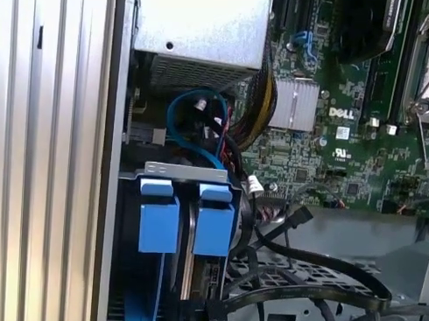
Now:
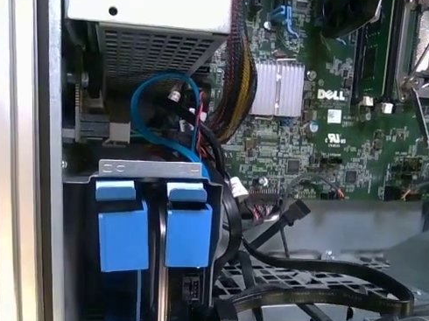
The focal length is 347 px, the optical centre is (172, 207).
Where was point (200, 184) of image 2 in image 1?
[226, 188]
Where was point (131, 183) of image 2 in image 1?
[169, 182]
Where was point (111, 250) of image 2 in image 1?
[148, 235]
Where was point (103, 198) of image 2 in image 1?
[147, 193]
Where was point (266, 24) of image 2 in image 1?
[288, 45]
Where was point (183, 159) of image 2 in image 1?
[209, 164]
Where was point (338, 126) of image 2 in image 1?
[345, 142]
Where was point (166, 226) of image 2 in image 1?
[196, 220]
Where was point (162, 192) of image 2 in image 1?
[193, 191]
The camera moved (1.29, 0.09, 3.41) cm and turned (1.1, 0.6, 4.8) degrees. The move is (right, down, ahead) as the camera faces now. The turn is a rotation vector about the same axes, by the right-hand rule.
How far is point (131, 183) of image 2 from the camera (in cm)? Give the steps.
Same point in image 1: (169, 182)
Lens distortion: small
Without the rotation = (169, 182) rotated by (-1.1, -0.6, -4.8) degrees = (164, 189)
Disparity in x = 164 - 131 = 33 px
Pixels from centre = 164 - 172 = -8 px
Depth = (focal length × move right - pixels from centre × move ahead) / disparity = (347 × 1.29 - (-8) × 3.41) / 33 = (447.63 - (-27.28)) / 33 = 474.91 / 33 = 14.4 cm
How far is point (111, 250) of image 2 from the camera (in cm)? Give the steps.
Same point in image 1: (148, 235)
Lens distortion: small
Without the rotation = (148, 235) rotated by (-1.1, -0.6, -4.8) degrees = (147, 244)
Disparity in x = 147 - 111 = 36 px
Pixels from centre = 147 - 172 = -25 px
Depth = (focal length × move right - pixels from centre × move ahead) / disparity = (347 × 1.29 - (-25) × 3.41) / 36 = (447.63 - (-85.25)) / 36 = 532.88 / 36 = 14.8 cm
